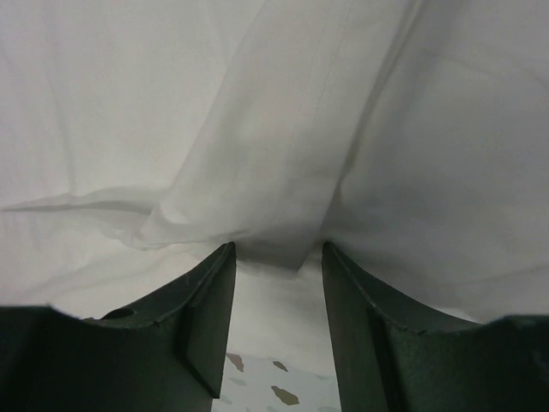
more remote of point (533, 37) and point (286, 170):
Point (286, 170)
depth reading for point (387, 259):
143mm
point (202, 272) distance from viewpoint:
106mm
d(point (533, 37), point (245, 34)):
92mm
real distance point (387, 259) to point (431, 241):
20mm
